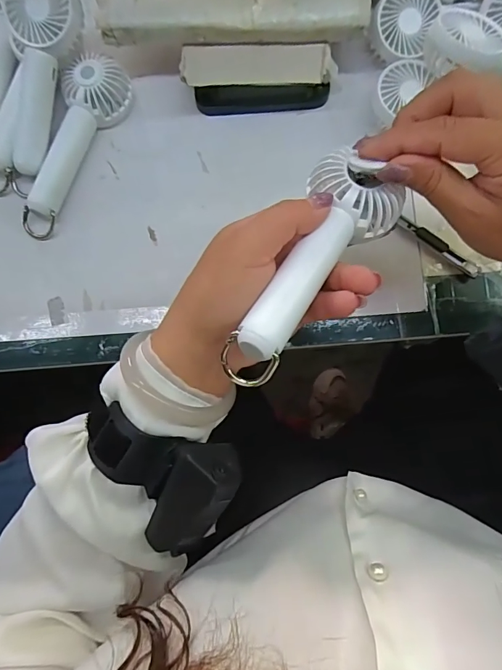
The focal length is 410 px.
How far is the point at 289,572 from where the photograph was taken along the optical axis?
21.5 cm

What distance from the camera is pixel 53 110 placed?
0.349 metres

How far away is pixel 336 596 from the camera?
214 mm

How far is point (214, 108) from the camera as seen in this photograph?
14.48 inches

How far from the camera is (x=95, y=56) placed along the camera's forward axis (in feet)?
1.159

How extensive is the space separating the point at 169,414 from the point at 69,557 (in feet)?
0.335

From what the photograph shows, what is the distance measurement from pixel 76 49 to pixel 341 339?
12.85 inches

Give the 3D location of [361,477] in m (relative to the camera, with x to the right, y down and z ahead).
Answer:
(0.086, 0.111, 0.324)

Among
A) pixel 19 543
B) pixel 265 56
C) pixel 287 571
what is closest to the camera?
pixel 287 571

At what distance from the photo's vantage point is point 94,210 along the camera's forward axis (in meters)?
0.358

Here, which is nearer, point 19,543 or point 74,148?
point 19,543

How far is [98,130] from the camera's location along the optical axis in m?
0.367

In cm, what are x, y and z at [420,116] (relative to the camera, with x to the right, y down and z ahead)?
(8.9, -11.5, 21.8)

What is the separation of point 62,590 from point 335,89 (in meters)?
0.427

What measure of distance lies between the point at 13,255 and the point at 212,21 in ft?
0.822

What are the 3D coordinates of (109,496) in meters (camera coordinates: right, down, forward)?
(-0.079, 0.090, 0.231)

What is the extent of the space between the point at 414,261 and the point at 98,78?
0.304 meters

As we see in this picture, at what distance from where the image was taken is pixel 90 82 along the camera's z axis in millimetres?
344

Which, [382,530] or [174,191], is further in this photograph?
[174,191]

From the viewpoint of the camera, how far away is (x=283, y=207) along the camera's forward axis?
21.7cm

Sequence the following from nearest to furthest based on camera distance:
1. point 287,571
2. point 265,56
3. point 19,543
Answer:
point 287,571 < point 19,543 < point 265,56

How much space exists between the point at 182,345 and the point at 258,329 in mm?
48

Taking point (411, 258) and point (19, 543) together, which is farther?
point (411, 258)
